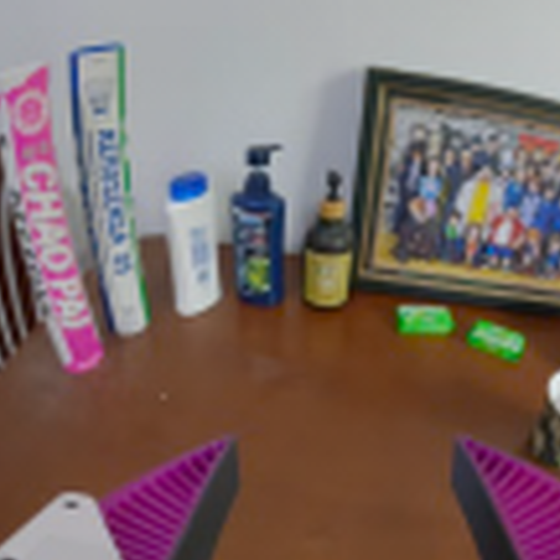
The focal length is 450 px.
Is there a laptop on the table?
No, there is no laptop on the table.

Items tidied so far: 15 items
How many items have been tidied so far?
So far, 15 items have been tidied.

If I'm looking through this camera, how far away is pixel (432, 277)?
0.705 metres

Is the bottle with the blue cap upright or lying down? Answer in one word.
Upright

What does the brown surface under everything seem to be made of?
It seems to be made of wood.

